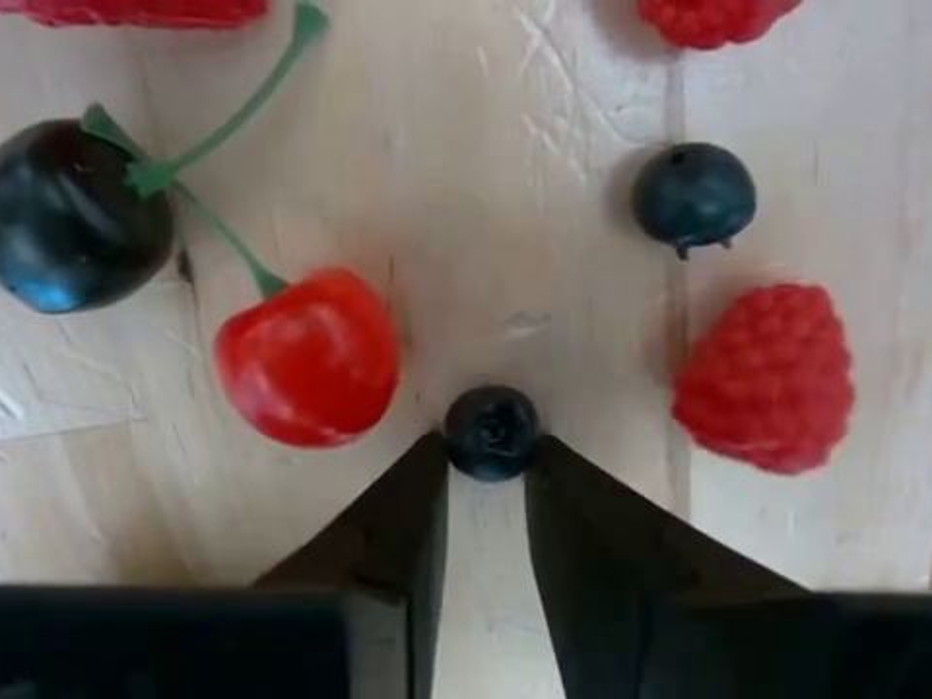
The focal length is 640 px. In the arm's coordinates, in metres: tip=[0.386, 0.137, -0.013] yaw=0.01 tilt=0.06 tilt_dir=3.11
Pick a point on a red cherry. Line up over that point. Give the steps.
Red cherry: at (307, 358)
Where the gripper would land: (490, 460)
Gap right in the image: about -0.024 m
Gap up in the image: about 0.028 m
Image right, in the arm's axes = (cos(yaw), sin(yaw)) = (cos(0.01), sin(0.01)) = (1.000, 0.010)
Image up, in the arm's axes = (-sin(yaw), cos(yaw)) = (-0.010, 1.000)
Move = gap right * image right + gap up * image up = -0.024 * (1.000, 0.010) + 0.028 * (-0.010, 1.000) = (-0.024, 0.028) m
Goal = tip + move = (0.386, 0.137) + (-0.024, 0.028) = (0.362, 0.165) m
Distance to move = sqrt((-0.024)^2 + 0.028^2) = 0.037 m
Lined up to begin with (within 0.02 m)? 0.037 >= 0.02, so no
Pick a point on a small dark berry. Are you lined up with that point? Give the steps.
Small dark berry: at (494, 428)
Where the gripper would land: (490, 460)
Gap right in the image: about 0.000 m
Gap up in the image: about 0.011 m
Image right, in the arm's axes = (cos(yaw), sin(yaw)) = (cos(0.01), sin(0.01)) = (1.000, 0.010)
Image up, in the arm's axes = (-sin(yaw), cos(yaw)) = (-0.010, 1.000)
Move = gap right * image right + gap up * image up = 0.000 * (1.000, 0.010) + 0.011 * (-0.010, 1.000) = (0.000, 0.011) m
Goal = tip + move = (0.386, 0.137) + (0.000, 0.011) = (0.386, 0.148) m
Distance to move = sqrt(0.000^2 + 0.011^2) = 0.011 m
Lined up (within 0.02 m)? 0.011 < 0.02, so yes
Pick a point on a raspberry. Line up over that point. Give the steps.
Raspberry: at (769, 379)
Where the gripper would land: (490, 460)
Gap right in the image: about 0.036 m
Gap up in the image: about 0.023 m
Image right, in the arm's axes = (cos(yaw), sin(yaw)) = (cos(0.01), sin(0.01)) = (1.000, 0.010)
Image up, in the arm's axes = (-sin(yaw), cos(yaw)) = (-0.010, 1.000)
Move = gap right * image right + gap up * image up = 0.036 * (1.000, 0.010) + 0.023 * (-0.010, 1.000) = (0.036, 0.023) m
Goal = tip + move = (0.386, 0.137) + (0.036, 0.023) = (0.422, 0.160) m
Distance to move = sqrt(0.036^2 + 0.023^2) = 0.043 m
Lined up to begin with (within 0.02 m)? 0.043 >= 0.02, so no
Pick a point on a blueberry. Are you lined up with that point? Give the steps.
Blueberry: at (698, 199)
Where the gripper would land: (490, 460)
Gap right in the image: about 0.024 m
Gap up in the image: about 0.047 m
Image right, in the arm's axes = (cos(yaw), sin(yaw)) = (cos(0.01), sin(0.01)) = (1.000, 0.010)
Image up, in the arm's axes = (-sin(yaw), cos(yaw)) = (-0.010, 1.000)
Move = gap right * image right + gap up * image up = 0.024 * (1.000, 0.010) + 0.047 * (-0.010, 1.000) = (0.024, 0.047) m
Goal = tip + move = (0.386, 0.137) + (0.024, 0.047) = (0.410, 0.184) m
Distance to move = sqrt(0.024^2 + 0.047^2) = 0.053 m
Lined up (within 0.02 m)? 0.053 >= 0.02, so no
